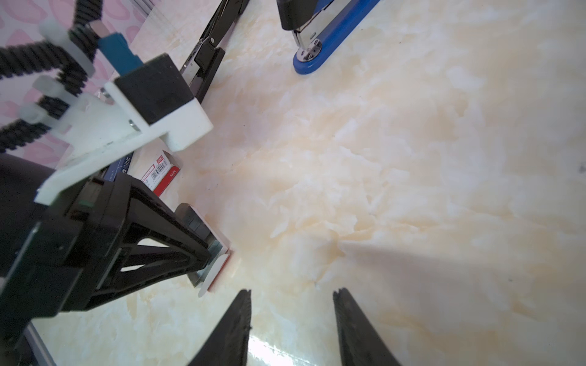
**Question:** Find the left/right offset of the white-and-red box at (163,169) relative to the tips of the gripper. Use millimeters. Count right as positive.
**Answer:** -154

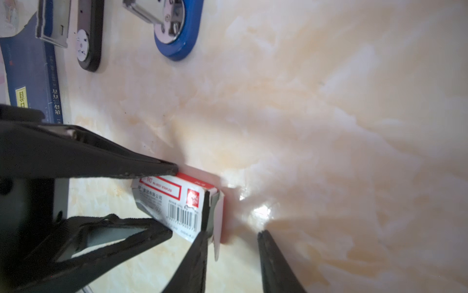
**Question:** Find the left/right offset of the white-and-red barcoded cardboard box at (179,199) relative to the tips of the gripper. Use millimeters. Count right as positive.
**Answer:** -34

